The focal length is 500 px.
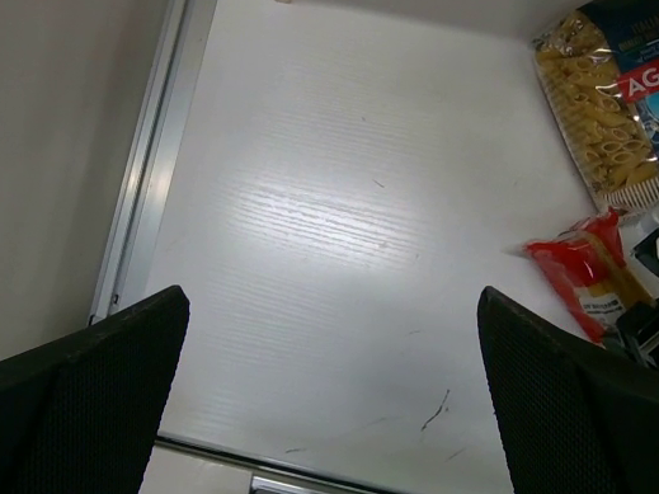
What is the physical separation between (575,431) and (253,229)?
36.6cm

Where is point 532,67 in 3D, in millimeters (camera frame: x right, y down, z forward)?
(176, -155, 420)

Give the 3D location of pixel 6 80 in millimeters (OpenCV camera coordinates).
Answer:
(-290, -150, 453)

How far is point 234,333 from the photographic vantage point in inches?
16.76

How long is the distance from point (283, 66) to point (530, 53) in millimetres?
214

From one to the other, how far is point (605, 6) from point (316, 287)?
0.314 meters

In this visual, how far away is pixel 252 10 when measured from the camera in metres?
0.436

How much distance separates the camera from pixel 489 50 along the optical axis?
0.422 meters

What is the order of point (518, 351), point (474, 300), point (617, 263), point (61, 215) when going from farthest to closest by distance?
point (61, 215), point (474, 300), point (617, 263), point (518, 351)

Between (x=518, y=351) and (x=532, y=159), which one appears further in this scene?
(x=532, y=159)

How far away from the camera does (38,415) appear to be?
8.1cm

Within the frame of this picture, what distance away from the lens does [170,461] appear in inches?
16.46

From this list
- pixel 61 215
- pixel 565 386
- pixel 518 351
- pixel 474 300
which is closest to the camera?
pixel 565 386

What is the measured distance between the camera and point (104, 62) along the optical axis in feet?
1.492

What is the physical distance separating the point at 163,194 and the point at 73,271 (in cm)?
10.4

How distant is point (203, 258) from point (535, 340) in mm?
363

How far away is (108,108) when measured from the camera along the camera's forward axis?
0.453 m

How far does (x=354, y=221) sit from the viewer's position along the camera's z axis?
42.3 centimetres

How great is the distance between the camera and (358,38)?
429mm

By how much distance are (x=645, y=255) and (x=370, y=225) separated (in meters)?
0.217

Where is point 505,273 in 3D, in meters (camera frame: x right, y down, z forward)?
(0.149, 0.022, 0.414)

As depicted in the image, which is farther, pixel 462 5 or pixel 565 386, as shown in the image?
pixel 462 5

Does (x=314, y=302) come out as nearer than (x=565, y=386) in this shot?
No
